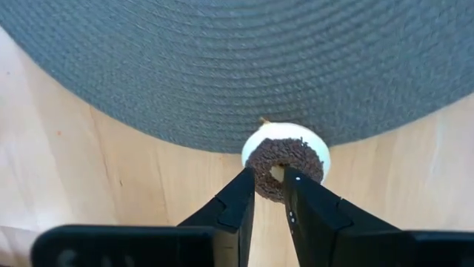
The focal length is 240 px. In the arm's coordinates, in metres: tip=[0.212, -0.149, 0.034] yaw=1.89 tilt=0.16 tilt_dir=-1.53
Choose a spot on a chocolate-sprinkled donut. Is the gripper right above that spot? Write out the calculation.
Chocolate-sprinkled donut: at (287, 161)
Going straight down, the gripper lands at: (264, 159)
Error right in the picture ≈ 0.013 m
Error up in the picture ≈ -0.001 m
Picture right, in the arm's axes = (cos(yaw), sin(yaw)) = (cos(1.89), sin(1.89)) = (-0.314, 0.949)
Picture up, in the arm's axes = (-sin(yaw), cos(yaw)) = (-0.949, -0.314)
Move = error right × picture right + error up × picture up = 0.013 × (-0.314, 0.949) + (-0.001) × (-0.949, -0.314) = (-0.003, 0.013) m
Goal = tip + move = (0.212, -0.149) + (-0.003, 0.013) = (0.209, -0.136) m
Length of the move = √((-0.003)² + 0.013²) = 0.013 m
Lined up (within 0.02 m)? 0.013 < 0.02, so yes
